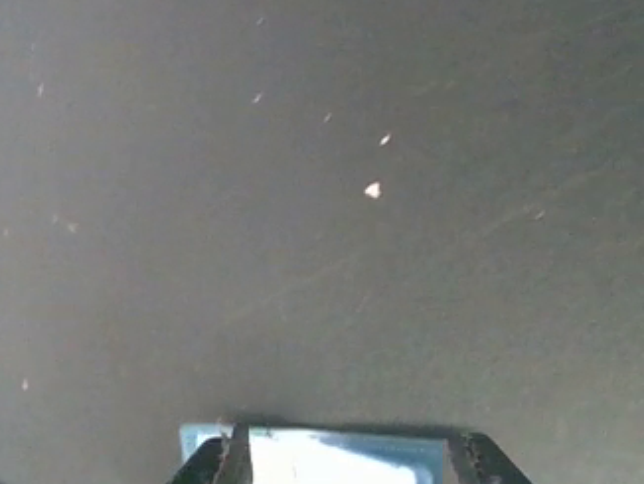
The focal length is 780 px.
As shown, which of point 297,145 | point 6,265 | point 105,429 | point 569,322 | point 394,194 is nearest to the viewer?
point 569,322

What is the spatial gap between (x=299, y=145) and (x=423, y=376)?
0.332ft

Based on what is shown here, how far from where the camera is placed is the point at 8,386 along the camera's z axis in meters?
0.556

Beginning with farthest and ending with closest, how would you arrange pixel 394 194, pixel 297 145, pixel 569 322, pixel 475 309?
pixel 297 145, pixel 394 194, pixel 475 309, pixel 569 322

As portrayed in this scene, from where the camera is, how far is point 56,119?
1.598 feet

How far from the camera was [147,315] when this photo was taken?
0.391 meters

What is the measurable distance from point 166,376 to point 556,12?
0.251 metres

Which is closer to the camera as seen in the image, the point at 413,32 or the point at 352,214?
the point at 413,32

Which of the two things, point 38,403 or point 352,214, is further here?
point 38,403

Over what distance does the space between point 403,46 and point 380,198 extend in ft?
0.166

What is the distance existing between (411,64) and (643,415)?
12.5 cm

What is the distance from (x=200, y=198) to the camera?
351 millimetres

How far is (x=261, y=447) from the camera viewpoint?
298 mm

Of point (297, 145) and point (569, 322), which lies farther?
point (297, 145)

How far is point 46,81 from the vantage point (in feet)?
1.651

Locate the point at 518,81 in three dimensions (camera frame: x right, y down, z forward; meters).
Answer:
(0.055, -0.045, 0.215)

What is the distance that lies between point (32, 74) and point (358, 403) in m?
0.372

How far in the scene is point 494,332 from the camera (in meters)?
0.224

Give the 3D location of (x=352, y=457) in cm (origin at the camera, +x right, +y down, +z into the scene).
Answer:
(1.0, 6.9, 25.2)

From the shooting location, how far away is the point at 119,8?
16.41 inches

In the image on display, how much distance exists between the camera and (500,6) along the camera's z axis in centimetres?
22.0

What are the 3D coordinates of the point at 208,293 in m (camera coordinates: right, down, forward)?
(-0.050, 0.022, 0.344)

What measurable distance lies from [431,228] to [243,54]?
0.129 meters
